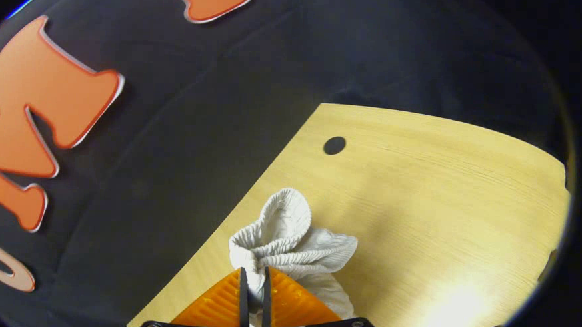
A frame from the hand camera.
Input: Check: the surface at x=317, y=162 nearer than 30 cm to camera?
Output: No.
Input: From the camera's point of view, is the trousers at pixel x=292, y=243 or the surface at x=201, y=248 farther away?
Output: Measured from the camera, the farther of the surface at x=201, y=248 and the trousers at pixel x=292, y=243 is the surface at x=201, y=248.
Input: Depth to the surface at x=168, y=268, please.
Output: The camera depth at the surface at x=168, y=268 is 40.5 cm.
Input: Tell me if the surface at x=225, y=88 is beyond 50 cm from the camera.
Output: No.
